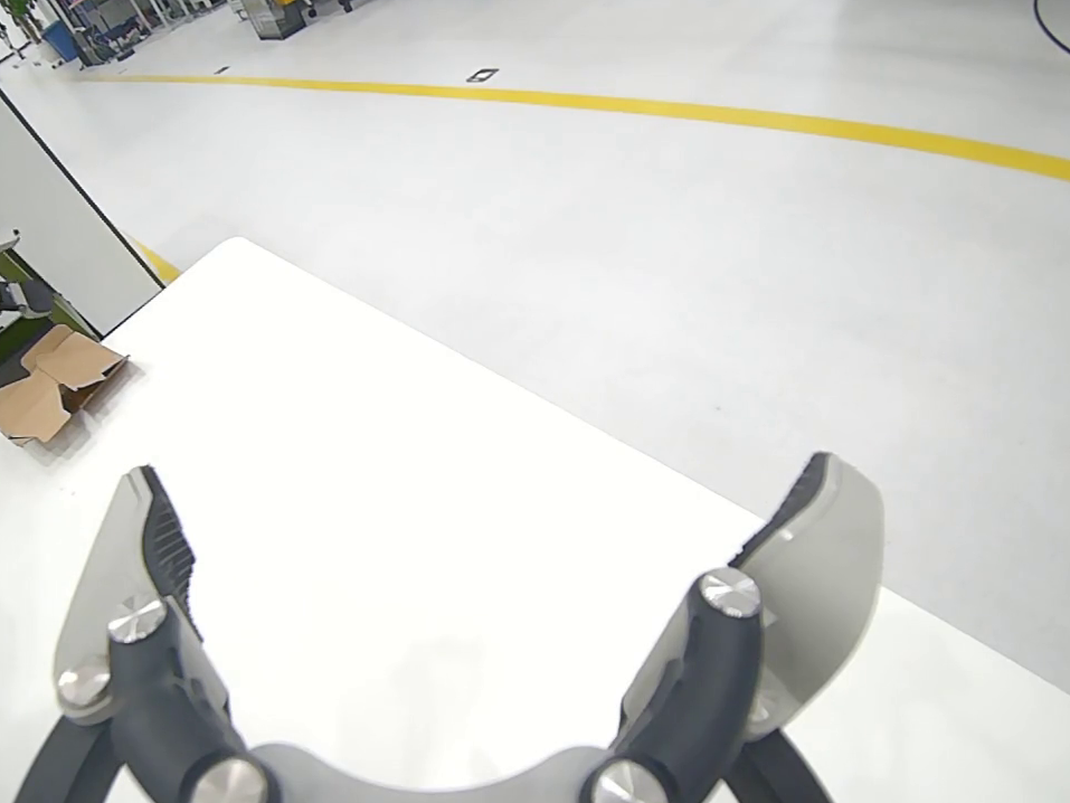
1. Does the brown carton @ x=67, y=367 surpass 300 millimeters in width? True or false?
false
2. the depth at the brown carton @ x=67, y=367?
596 millimeters
